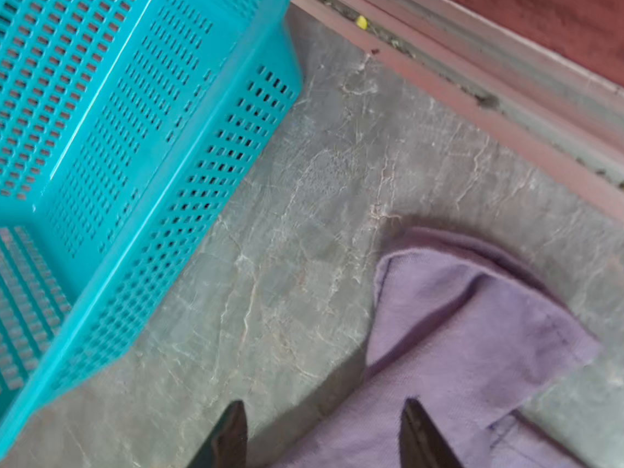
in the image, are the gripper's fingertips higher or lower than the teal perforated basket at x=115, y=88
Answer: Lower.
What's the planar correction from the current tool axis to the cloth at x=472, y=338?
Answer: Right by 9.1 centimeters and down by 7.2 centimeters.
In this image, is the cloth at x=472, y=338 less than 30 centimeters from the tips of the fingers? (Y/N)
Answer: Y.
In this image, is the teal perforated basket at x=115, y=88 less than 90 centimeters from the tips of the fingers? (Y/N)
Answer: Y.
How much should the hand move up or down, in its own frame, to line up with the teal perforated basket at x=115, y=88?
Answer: Up by 3.2 centimeters.
